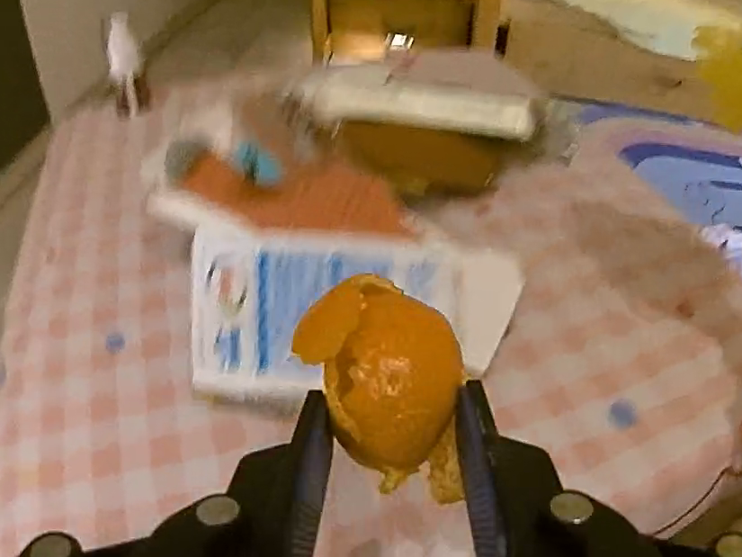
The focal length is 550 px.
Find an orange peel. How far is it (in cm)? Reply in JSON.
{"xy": [385, 385], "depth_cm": 11.0}
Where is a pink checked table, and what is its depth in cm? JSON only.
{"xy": [107, 385], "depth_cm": 24.0}
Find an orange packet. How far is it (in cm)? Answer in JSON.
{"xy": [294, 193], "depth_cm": 27.9}
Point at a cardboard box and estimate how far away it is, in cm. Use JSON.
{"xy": [421, 126], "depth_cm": 34.5}
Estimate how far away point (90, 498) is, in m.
0.197
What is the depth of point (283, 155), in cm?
28.3
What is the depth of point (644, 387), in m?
0.249
